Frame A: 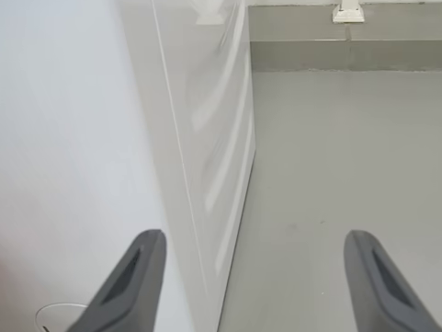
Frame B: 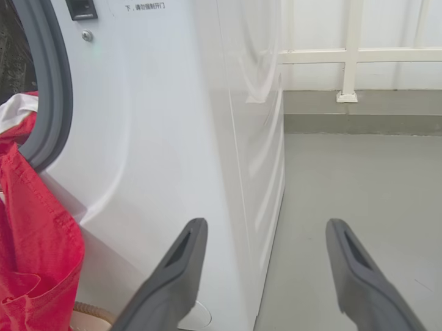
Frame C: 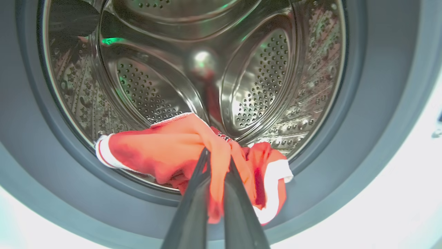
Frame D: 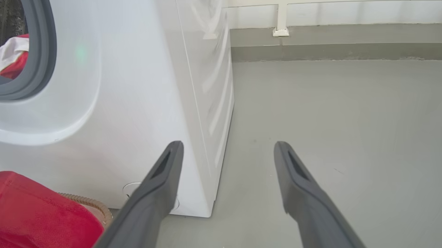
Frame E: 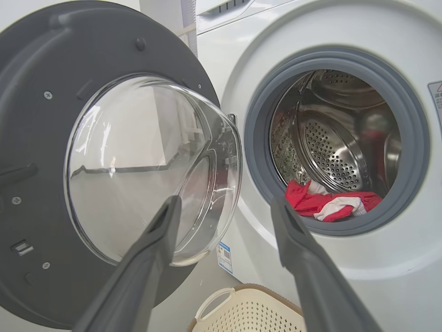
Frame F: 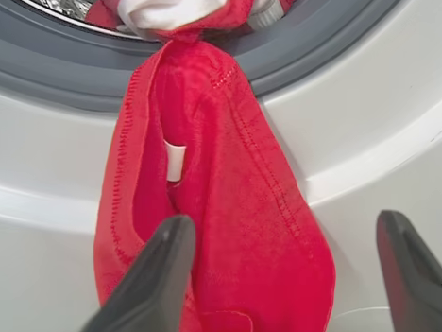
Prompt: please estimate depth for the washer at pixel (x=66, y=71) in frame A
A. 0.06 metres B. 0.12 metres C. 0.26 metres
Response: C

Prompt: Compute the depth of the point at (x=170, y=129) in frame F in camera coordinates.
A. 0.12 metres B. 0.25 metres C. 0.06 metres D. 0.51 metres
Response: B

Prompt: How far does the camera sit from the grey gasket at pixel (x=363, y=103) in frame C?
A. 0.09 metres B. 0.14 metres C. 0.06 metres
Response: B

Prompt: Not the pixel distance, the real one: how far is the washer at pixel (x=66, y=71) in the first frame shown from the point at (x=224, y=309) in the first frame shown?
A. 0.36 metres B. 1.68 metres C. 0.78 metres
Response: A

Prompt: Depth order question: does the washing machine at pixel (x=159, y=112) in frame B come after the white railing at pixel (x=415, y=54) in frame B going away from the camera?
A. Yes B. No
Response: B

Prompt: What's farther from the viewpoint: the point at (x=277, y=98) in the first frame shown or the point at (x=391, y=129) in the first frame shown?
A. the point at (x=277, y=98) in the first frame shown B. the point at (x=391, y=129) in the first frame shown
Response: A

